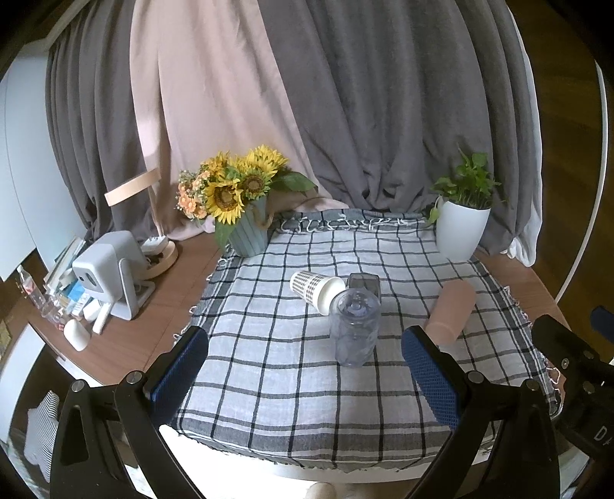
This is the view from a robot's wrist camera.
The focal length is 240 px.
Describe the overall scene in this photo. A wooden table stands in front of grey and pale pink curtains, with a cloth spread over it and a few cup-like containers in the middle. A vase of yellow and orange flowers and a potted plant sit towards the back, while a lamp and assorted items are on the left. Black gripper parts with blue pads reach in from the lower edges.
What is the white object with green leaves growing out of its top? It is a white pot holding a leafy green plant.
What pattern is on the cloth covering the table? A checked pattern of dark lines
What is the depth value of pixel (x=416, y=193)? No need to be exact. 24 inches
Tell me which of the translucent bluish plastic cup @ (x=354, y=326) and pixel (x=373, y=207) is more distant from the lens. Pixel (x=373, y=207)
